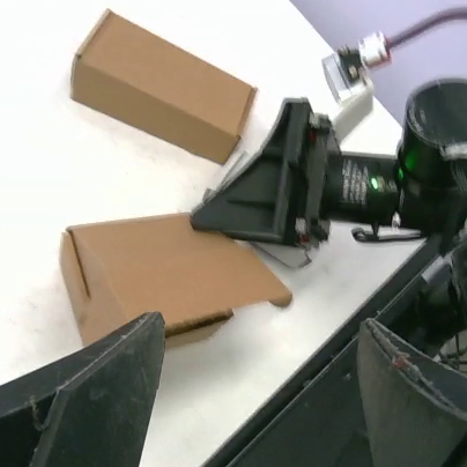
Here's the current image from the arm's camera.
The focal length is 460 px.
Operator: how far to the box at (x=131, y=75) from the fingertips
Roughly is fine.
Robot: Approximately 16 inches.
